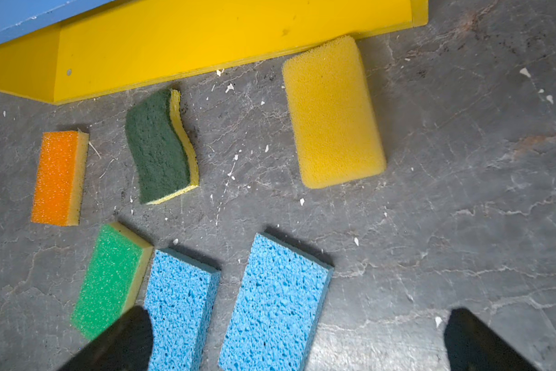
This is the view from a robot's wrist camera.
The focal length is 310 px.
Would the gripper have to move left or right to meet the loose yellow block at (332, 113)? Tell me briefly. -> Easy: right.
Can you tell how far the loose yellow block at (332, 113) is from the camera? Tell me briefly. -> About 25.9 centimetres.
